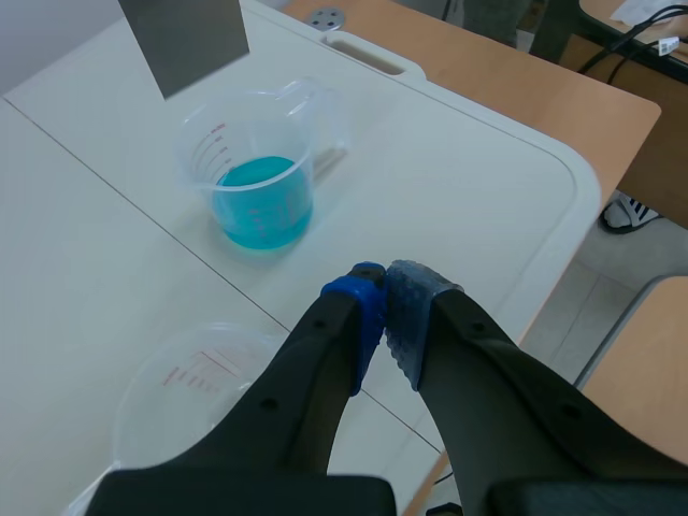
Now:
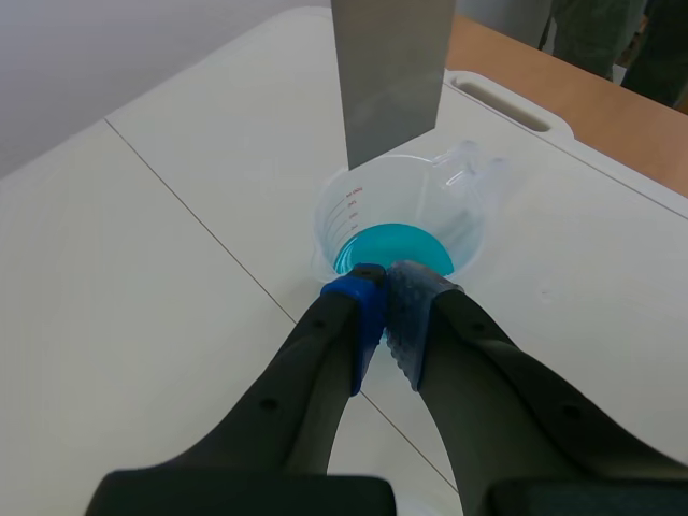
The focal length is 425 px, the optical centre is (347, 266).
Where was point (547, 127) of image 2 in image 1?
[402, 70]
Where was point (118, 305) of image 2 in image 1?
[30, 256]
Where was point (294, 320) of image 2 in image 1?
[187, 249]
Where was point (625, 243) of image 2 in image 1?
[460, 157]
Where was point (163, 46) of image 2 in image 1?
[61, 29]
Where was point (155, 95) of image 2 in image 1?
[52, 72]
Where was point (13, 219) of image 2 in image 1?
out of view
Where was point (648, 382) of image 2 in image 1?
[472, 258]
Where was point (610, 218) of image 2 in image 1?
[449, 139]
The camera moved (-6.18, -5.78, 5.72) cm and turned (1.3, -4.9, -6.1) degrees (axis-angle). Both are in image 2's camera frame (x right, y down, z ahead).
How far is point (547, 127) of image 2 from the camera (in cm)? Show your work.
Match in image 1: (402, 70)
Lens distortion: small
With the camera's turn undone = (402, 70) rotated by (-1.3, 4.9, 6.1) degrees = (459, 87)
Shift in x = 459 - 547 = -88 px
Pixels from centre = 459 - 347 = 112 px
Depth = (focal length * move right - pixels from centre * move ahead) / shift = (425 * (-6.18) - 112 * 5.72) / (-88) = (-2626.5 - 640.64) / (-88) = -3267.14 / (-88) = 37.1 cm
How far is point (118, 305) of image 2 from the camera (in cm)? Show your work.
Match in image 1: (30, 256)
Lens distortion: small
With the camera's turn undone = (30, 256) rotated by (-1.3, 4.9, 6.1) degrees = (86, 236)
Shift in y = 236 - 305 = -69 px
Pixels from centre = 236 - 266 = -30 px
Depth = (focal length * move down - pixels from centre * move ahead) / shift = (425 * (-5.78) - (-30) * 5.72) / (-69) = (-2456.5 - (-171.6)) / (-69) = -2284.9 / (-69) = 33.1 cm
